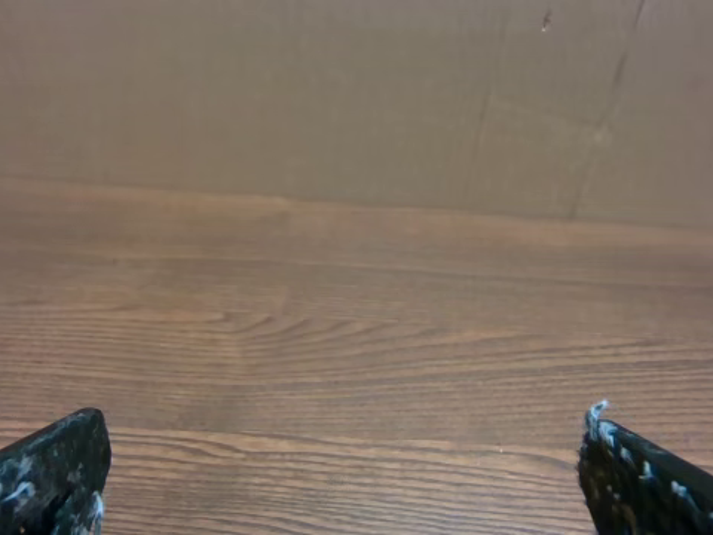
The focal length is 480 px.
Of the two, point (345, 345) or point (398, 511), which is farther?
point (345, 345)

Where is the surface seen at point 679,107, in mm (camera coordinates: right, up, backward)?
(383, 189, -571)

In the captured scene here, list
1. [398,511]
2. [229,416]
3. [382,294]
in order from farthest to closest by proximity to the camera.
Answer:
[382,294] → [229,416] → [398,511]

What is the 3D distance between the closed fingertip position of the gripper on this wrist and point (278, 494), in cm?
19.7

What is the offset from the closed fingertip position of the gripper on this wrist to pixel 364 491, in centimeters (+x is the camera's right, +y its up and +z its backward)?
(0.6, -9.2, -17.6)

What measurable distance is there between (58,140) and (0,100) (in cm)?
7.3

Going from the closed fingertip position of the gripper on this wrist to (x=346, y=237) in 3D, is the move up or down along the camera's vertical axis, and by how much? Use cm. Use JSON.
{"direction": "up", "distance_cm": 6.8}

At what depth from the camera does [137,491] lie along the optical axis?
259 mm

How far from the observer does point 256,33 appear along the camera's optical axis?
1.733ft

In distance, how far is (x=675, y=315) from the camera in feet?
1.490

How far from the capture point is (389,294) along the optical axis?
445 mm

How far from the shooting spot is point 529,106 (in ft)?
1.868

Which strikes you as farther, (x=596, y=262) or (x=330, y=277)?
(x=596, y=262)

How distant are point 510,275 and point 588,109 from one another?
24.3cm

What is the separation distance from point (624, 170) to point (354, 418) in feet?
1.641

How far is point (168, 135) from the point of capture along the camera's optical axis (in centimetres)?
58.3

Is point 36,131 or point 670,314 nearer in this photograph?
point 670,314

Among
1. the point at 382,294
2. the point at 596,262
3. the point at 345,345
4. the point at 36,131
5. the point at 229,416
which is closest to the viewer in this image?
the point at 229,416

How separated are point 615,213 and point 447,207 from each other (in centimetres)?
22.3

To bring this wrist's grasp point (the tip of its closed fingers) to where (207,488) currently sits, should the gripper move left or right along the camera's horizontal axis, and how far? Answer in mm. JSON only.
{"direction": "left", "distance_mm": 80}

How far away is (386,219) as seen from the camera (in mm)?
588

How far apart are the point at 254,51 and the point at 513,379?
435 millimetres

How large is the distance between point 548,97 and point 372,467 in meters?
0.475

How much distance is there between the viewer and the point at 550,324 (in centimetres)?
42.5

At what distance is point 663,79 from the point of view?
556 mm

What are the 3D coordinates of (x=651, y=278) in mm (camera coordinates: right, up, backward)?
(312, -12, -511)

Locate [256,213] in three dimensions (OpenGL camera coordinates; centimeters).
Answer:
(-11.9, 6.4, -57.1)
